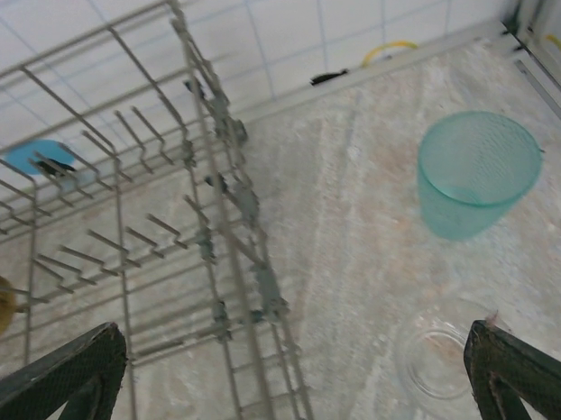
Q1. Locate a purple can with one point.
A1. no purple can in this image

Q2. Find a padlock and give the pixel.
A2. no padlock visible

Q3. Point to the pale green tumbler.
A3. (477, 171)

